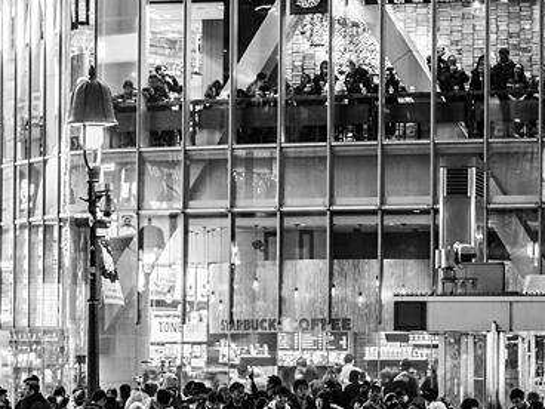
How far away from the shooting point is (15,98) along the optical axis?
52313mm

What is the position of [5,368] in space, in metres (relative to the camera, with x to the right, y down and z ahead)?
(-7.23, 4.42, 51.70)

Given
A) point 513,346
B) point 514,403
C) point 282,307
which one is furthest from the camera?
point 282,307

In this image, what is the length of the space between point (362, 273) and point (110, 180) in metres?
6.93

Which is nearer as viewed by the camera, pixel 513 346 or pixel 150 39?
pixel 513 346

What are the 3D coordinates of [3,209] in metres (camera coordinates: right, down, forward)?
(-7.40, 0.14, 52.76)

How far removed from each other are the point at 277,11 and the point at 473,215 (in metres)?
7.28

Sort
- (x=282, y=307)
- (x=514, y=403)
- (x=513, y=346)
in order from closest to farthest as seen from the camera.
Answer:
(x=514, y=403) < (x=513, y=346) < (x=282, y=307)

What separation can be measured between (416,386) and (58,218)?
16718 mm

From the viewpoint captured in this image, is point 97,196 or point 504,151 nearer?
point 97,196

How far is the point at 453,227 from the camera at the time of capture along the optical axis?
44.5m

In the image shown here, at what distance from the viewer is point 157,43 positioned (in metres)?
48.1

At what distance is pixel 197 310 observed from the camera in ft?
154

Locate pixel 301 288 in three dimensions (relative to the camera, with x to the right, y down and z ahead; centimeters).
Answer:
(70, 202, 4640)

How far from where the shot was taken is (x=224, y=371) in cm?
4623

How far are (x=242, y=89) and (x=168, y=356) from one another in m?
6.78

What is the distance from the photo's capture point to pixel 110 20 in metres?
48.6

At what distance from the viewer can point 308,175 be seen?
46.8m

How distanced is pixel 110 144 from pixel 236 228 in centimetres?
400

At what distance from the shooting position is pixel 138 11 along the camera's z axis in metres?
48.4

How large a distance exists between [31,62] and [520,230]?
14.3 m

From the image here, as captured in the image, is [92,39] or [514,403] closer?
[514,403]

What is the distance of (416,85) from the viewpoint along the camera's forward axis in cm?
4633
